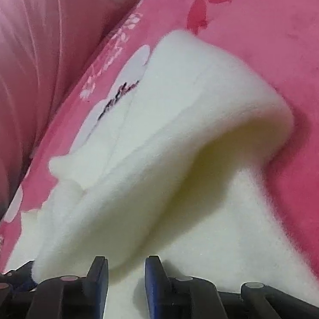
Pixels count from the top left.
Prompt: quick q: pixel column 286, row 34 under 100 millimeters from the cam?
Response: no

Prompt: quick q: pixel column 89, row 58 under 300 millimeters from the cam?
Response: no

Prompt: quick q: pixel column 290, row 81 under 75 millimeters from the cam?
Response: no

